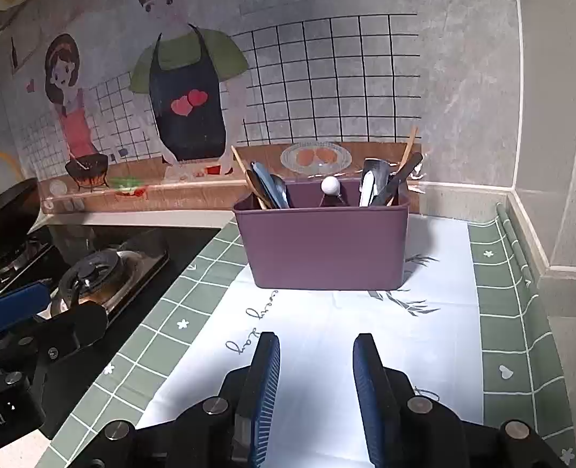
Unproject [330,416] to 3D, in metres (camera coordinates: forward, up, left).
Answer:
(0.242, -0.150, -0.033)

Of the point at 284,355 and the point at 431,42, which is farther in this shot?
the point at 431,42

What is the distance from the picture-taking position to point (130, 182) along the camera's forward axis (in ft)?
2.324

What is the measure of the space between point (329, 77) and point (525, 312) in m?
0.401

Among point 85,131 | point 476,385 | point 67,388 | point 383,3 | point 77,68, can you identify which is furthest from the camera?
point 85,131

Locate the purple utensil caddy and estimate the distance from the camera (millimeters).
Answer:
(327,242), 346 millimeters

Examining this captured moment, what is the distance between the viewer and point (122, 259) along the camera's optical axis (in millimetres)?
475

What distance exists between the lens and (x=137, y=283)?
0.437 m

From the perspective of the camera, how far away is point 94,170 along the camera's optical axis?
2.422 feet

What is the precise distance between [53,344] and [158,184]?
2.023ft

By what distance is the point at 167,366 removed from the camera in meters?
0.315

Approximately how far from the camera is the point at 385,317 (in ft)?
1.071

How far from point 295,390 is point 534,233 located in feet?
1.064

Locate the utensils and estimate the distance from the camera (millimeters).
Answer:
(271,189), 389 millimeters

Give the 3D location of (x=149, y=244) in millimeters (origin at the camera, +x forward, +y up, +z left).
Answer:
(479, -13, 214)

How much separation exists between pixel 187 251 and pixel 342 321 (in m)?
0.283

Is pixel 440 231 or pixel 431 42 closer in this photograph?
pixel 431 42

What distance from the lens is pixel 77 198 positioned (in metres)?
0.813

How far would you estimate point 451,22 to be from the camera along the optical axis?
1.097 ft
